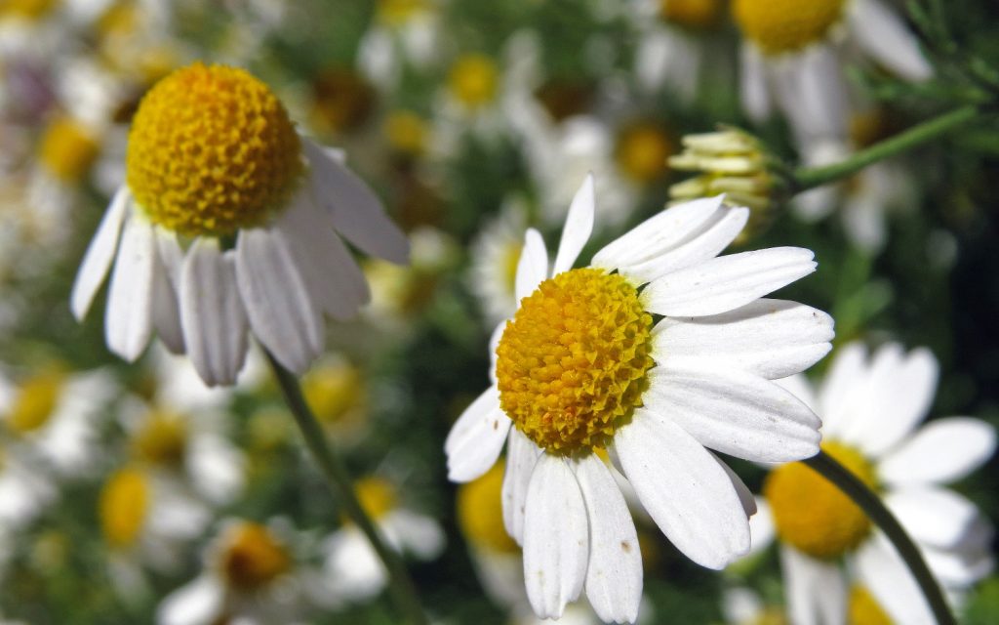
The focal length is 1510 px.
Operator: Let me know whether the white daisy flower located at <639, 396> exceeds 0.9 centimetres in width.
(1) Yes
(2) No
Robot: 1
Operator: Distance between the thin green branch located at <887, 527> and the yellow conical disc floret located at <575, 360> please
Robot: 1.7 centimetres.
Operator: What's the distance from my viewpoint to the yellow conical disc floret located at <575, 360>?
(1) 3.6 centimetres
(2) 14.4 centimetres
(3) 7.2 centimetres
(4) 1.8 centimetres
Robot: 3
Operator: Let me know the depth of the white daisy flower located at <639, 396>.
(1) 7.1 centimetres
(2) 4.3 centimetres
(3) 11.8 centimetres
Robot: 1
